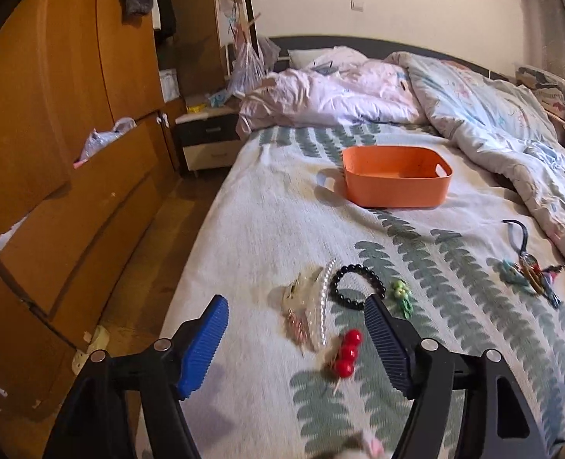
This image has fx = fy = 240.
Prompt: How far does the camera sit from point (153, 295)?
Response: About 81.6 centimetres from the camera.

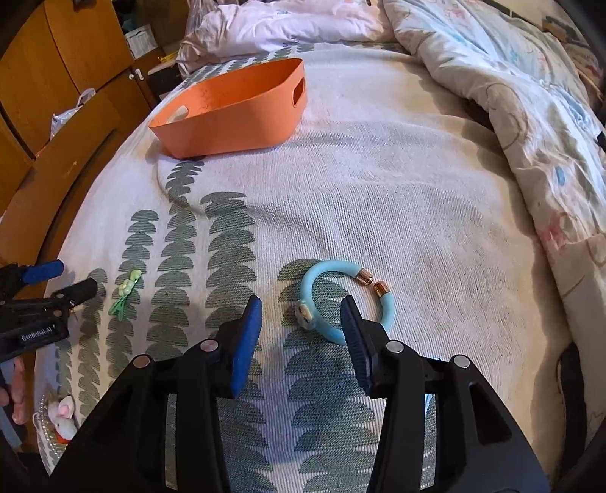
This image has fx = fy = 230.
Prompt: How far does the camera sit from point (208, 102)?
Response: About 31.1 centimetres from the camera.

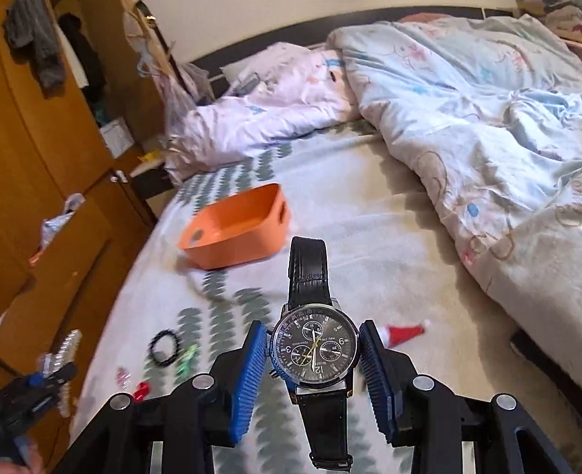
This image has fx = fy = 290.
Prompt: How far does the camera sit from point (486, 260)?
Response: About 27.4 centimetres from the camera.

